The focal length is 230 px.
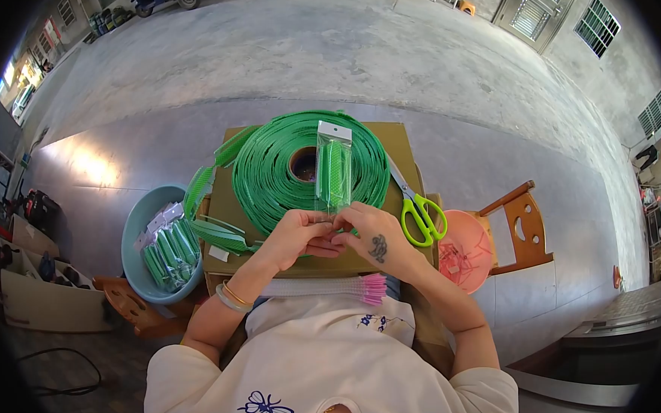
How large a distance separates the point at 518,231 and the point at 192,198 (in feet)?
2.828

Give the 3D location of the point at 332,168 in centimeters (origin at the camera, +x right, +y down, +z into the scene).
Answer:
(0.3, -6.5, 39.4)

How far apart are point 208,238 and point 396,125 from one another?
1.644 feet

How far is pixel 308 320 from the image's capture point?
1.015ft

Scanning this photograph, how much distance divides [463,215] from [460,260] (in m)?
0.162

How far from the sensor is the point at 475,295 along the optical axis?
0.850 m

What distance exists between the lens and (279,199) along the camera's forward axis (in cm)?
39.8

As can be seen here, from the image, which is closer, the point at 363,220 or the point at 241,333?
the point at 363,220

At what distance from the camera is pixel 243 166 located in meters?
0.419

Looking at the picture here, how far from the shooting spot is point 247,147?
0.434 meters

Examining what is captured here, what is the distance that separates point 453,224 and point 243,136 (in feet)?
2.221

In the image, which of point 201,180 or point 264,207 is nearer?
point 264,207

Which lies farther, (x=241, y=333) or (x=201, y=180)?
(x=201, y=180)

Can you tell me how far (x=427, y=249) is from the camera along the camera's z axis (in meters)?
0.421

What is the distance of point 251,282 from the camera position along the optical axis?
28.6cm

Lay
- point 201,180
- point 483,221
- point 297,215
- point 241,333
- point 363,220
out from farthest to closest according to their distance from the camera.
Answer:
point 483,221 → point 201,180 → point 241,333 → point 297,215 → point 363,220

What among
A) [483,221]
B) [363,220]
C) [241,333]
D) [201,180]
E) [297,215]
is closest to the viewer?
[363,220]

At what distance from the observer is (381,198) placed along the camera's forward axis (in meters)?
0.402

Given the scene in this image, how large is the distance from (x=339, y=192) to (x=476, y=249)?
53.0cm

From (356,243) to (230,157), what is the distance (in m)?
0.343

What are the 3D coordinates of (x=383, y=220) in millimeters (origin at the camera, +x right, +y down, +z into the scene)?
(67, 17, 287)

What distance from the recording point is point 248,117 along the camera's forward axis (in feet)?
3.700

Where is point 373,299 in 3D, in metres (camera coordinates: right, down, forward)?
(0.073, 0.162, 0.374)
